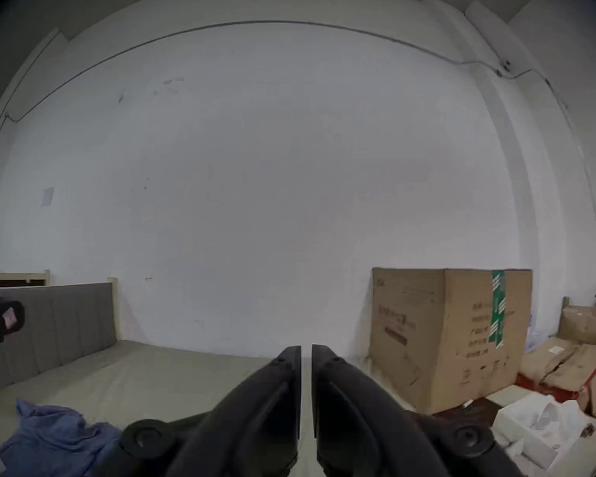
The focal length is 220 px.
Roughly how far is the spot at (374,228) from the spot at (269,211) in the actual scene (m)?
0.582 m
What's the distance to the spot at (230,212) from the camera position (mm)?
1148 mm
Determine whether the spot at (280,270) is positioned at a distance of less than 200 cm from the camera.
Yes
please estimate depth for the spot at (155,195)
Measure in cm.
113.3 cm
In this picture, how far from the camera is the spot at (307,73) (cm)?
131.0 cm
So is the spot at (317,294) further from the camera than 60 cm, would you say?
Yes
